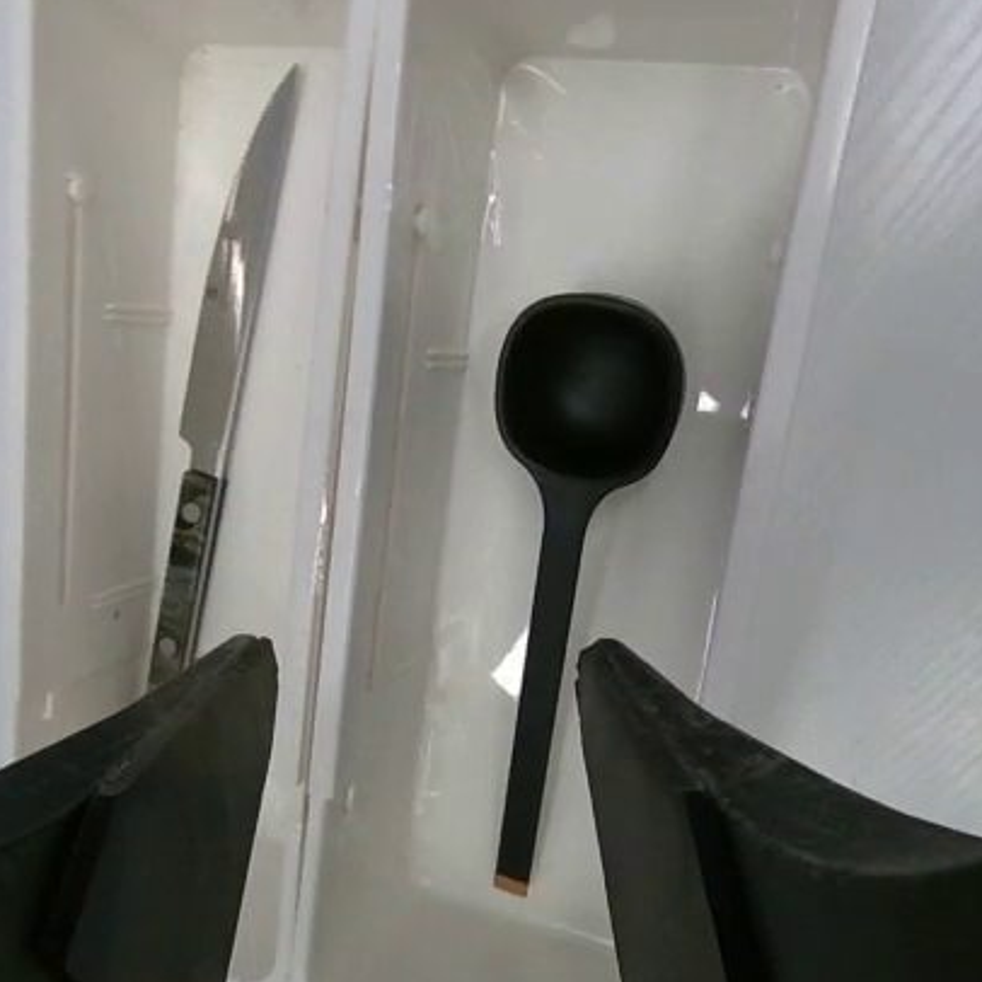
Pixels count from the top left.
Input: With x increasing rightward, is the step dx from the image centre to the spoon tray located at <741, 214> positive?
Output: Yes.
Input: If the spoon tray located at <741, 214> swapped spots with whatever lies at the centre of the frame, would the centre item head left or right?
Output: Right.
